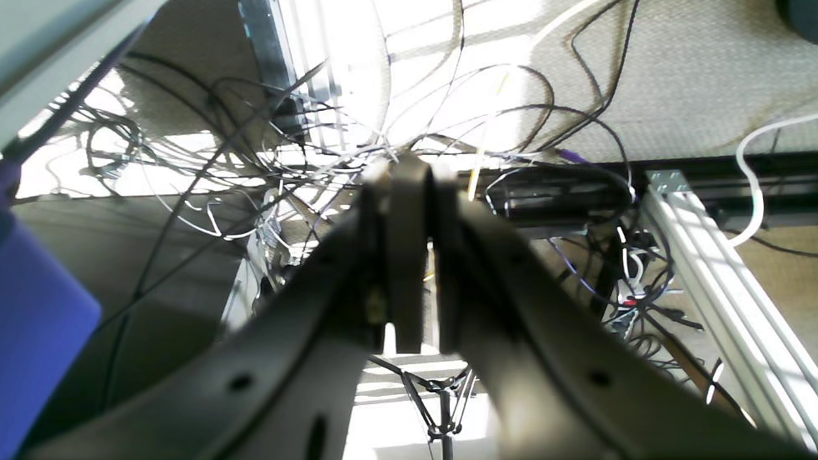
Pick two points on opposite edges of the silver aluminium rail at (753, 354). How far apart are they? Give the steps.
Real size ≈ 8.8 cm
Edge pixels: (730, 369), (792, 330)
Apparent size = √((792 - 730)² + (369 - 330)²) = 73 px
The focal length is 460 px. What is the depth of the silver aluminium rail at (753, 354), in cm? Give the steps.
Distance from the camera = focal length · real size / apparent size = 460 · 8.8 / 73 = 55.5 cm
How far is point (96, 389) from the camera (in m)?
0.57
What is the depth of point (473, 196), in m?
0.75
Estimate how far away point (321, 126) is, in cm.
63.3
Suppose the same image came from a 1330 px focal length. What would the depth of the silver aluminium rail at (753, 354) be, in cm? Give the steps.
Distance from the camera = focal length · real size / apparent size = 1330 · 8.8 / 73 = 160.3 cm
